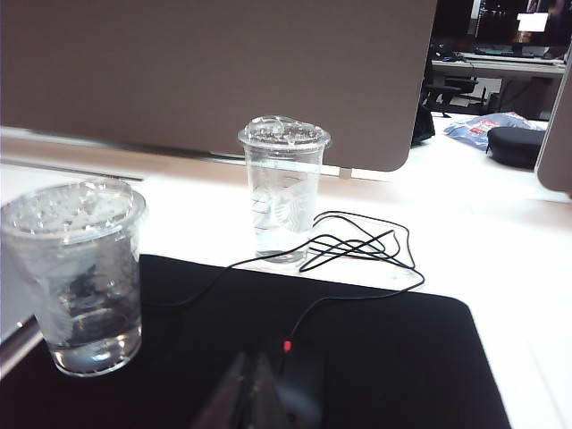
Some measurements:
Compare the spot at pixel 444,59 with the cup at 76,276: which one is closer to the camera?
The cup at 76,276 sits closer.
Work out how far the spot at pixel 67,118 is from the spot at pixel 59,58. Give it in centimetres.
~11.2cm
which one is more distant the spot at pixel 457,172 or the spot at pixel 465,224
The spot at pixel 457,172 is further.
